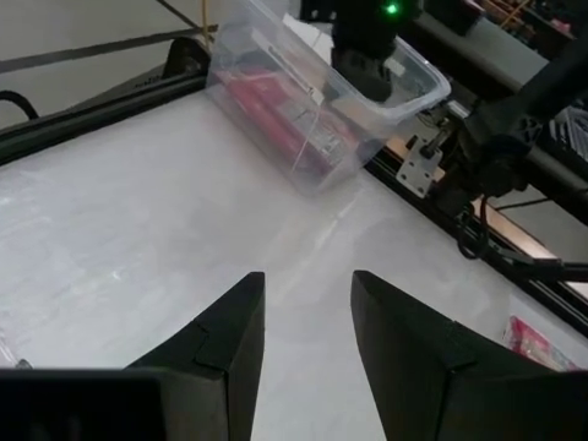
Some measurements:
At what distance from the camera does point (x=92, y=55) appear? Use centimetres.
182.8 cm
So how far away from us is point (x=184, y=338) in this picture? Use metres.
0.067 m
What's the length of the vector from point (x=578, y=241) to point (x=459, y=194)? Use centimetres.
47.9 cm
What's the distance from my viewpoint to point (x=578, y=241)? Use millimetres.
858 mm
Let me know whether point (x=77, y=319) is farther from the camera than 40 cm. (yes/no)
no
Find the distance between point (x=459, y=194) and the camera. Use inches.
22.1 in
